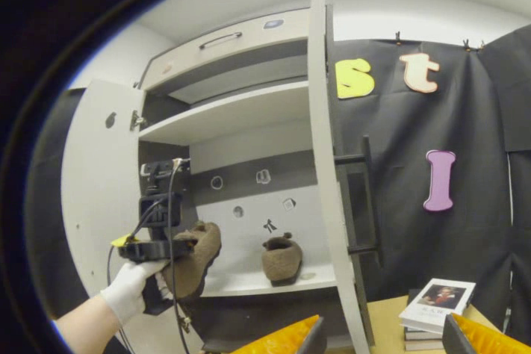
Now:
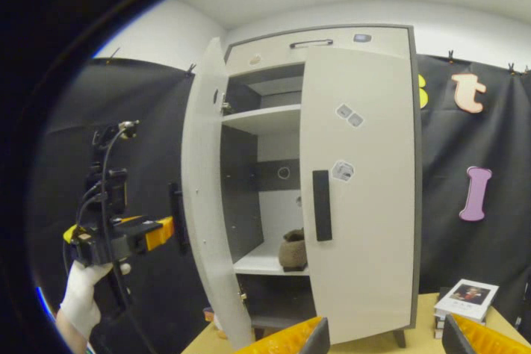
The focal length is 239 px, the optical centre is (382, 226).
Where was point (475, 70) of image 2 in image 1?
[426, 49]
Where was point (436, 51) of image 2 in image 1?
[382, 35]
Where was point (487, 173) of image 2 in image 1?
[450, 156]
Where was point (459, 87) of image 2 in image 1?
[409, 68]
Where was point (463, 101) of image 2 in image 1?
[414, 82]
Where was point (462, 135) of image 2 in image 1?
[417, 118]
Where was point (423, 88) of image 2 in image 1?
[367, 73]
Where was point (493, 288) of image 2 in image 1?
[469, 286]
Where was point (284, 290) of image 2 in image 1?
[239, 308]
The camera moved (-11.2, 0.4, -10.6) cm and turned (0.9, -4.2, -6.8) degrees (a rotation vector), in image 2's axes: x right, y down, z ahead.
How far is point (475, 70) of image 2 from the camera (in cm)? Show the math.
Match in image 1: (426, 49)
Lens distortion: too large to triangulate
Estimated depth ≈ 100.0 cm
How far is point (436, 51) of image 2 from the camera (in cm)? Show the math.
Match in image 1: (382, 35)
Lens distortion: too large to triangulate
Estimated depth ≈ 97.7 cm
